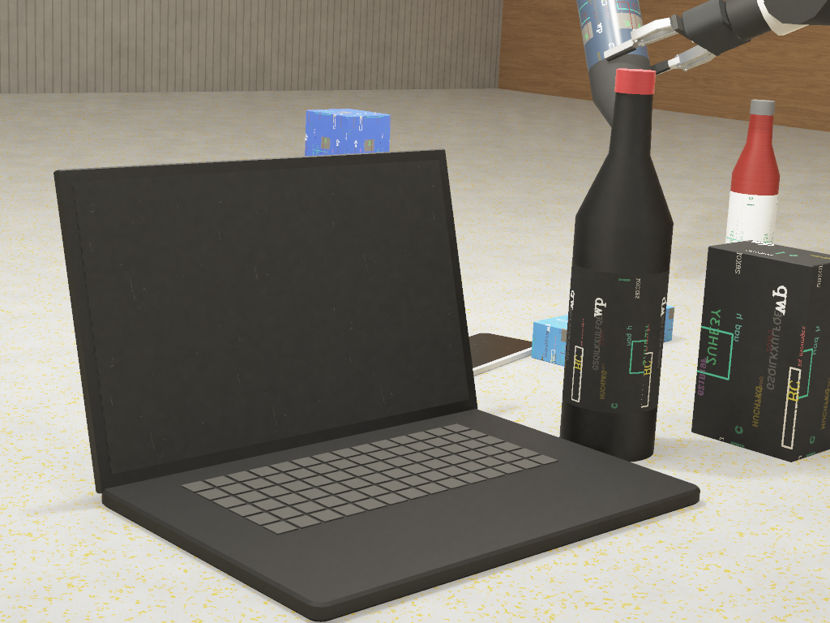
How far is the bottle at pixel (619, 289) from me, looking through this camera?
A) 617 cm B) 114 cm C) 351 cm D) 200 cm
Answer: B
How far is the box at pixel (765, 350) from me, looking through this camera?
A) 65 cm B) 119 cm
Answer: B
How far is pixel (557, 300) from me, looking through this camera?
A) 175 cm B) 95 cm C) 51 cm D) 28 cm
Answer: A
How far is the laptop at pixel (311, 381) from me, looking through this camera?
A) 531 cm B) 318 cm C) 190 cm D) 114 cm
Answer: D
